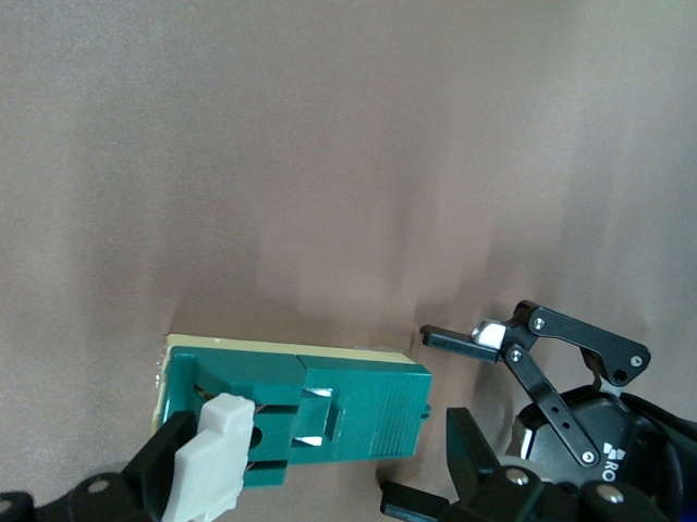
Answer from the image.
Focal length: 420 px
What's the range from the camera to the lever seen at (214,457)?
0.126 metres
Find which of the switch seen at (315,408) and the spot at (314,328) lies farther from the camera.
the spot at (314,328)
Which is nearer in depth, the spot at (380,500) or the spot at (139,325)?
the spot at (139,325)
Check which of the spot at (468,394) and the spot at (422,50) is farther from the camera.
the spot at (468,394)
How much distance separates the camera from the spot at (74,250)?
0.159 metres
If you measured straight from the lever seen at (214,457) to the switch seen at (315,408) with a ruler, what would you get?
0.054 metres
